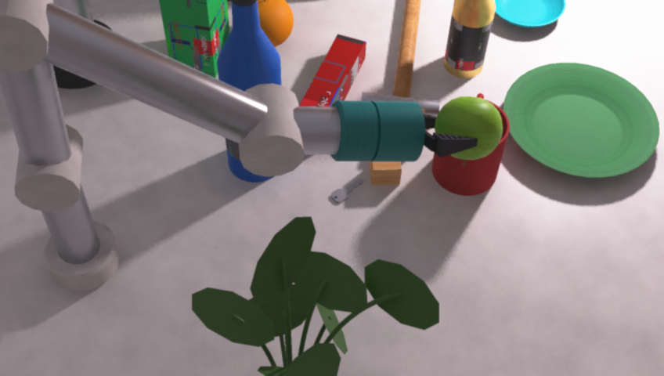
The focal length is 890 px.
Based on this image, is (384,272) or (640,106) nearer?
(384,272)

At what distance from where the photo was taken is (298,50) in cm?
134.4

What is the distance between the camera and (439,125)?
0.977m

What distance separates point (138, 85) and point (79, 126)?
44.1 centimetres

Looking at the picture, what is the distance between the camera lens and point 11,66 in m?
0.790

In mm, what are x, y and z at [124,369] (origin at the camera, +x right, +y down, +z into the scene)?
(-237, 207, 1020)

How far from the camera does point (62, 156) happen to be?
3.022 ft

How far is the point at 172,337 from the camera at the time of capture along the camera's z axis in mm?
1046

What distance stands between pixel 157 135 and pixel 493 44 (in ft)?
1.722

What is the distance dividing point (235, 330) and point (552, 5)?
920mm

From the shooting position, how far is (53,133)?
0.888 meters

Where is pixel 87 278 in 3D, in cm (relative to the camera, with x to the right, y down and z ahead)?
(-29.1, 10.7, 105.9)

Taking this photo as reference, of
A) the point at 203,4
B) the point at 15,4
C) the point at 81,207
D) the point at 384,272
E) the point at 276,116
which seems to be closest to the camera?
the point at 384,272

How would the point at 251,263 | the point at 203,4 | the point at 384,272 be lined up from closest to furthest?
the point at 384,272, the point at 251,263, the point at 203,4

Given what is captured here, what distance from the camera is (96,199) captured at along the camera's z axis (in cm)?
116.6

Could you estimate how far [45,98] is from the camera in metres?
0.848

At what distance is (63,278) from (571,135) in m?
0.704

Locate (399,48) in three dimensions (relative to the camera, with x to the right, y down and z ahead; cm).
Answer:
(10.1, -20.6, 132.3)

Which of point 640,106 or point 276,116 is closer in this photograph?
point 276,116

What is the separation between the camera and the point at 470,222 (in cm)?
115.6

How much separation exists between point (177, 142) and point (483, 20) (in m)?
0.454

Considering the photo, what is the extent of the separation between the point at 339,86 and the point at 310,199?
0.179 metres
